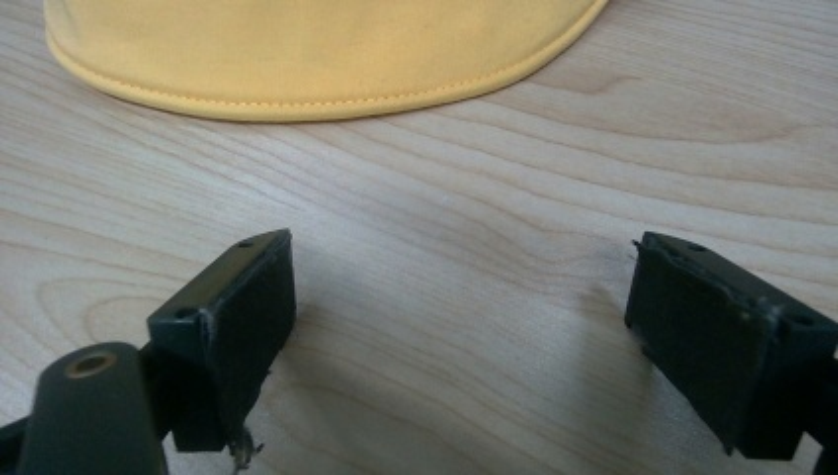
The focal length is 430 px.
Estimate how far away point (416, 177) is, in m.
0.12
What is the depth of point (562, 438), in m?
0.09
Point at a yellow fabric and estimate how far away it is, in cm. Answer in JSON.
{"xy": [236, 60], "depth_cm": 12.6}
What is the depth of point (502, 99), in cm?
13.5
